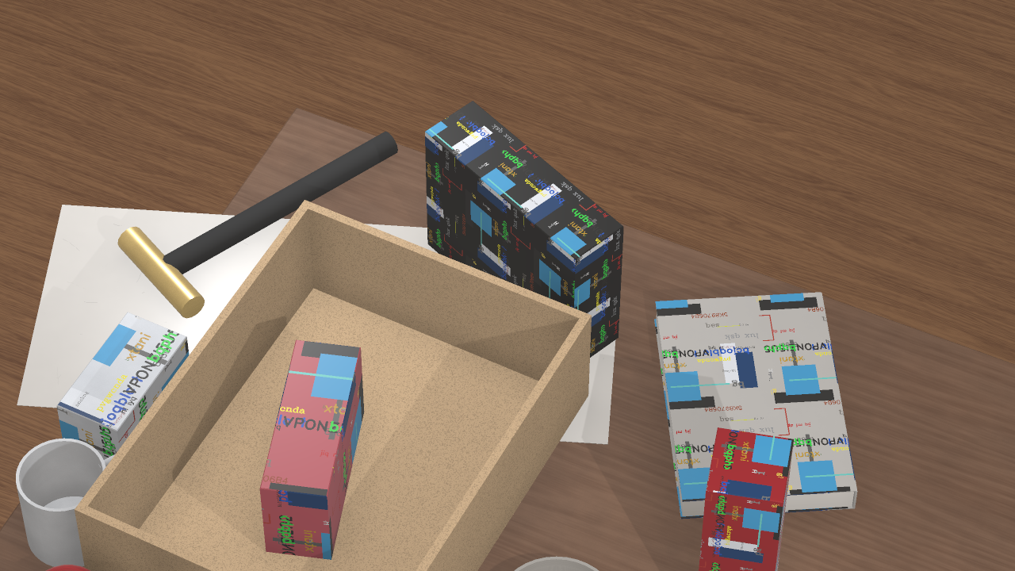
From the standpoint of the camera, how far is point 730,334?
9.679ft

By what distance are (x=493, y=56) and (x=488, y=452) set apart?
1285mm

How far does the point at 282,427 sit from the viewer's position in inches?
109.69

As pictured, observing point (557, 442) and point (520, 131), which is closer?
point (557, 442)

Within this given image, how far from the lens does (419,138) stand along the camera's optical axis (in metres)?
4.002

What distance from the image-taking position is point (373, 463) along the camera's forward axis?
288.3 cm

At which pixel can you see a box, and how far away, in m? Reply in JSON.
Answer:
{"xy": [521, 219], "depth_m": 2.870}

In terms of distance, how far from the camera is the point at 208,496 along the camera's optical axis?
2.859 meters

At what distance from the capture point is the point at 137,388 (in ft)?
9.373

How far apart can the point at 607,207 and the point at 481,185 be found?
1.044 m

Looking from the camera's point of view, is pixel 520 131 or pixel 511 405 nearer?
pixel 511 405

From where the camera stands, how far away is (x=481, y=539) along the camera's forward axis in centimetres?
278.7

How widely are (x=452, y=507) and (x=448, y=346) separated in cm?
18.7

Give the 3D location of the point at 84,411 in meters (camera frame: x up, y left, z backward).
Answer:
(-0.114, 0.384, -2.840)

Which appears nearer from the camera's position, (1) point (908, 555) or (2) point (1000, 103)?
(1) point (908, 555)

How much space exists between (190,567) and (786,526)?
21.64 inches

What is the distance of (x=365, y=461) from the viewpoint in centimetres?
288.4

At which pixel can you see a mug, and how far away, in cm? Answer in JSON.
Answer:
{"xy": [56, 496], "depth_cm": 285.2}

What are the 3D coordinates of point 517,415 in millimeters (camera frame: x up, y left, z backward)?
(-115, -9, -2772)
